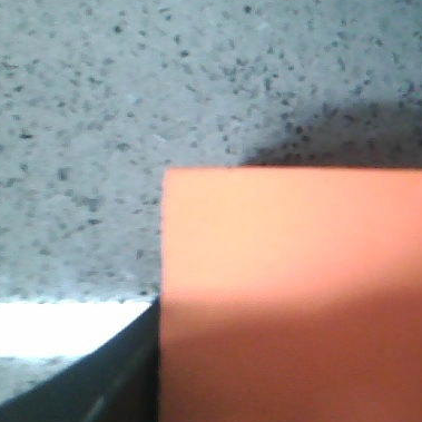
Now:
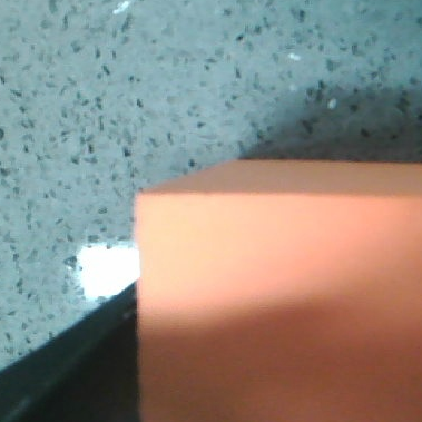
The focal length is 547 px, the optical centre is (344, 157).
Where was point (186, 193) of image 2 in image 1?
moved
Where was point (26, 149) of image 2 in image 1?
out of view
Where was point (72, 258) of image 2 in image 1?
out of view
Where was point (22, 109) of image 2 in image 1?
out of view
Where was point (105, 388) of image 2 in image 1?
on the gripper
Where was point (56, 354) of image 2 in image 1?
on the gripper
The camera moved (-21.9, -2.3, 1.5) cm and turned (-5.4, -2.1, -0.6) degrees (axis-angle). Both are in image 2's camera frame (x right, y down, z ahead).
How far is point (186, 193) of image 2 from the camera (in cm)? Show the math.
Same point in image 1: it moved, so can't triangulate
Estimated depth ≈ 7.9 cm
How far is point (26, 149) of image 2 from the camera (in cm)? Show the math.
Same point in image 1: out of view, so can't triangulate
Estimated depth ≈ 13.8 cm
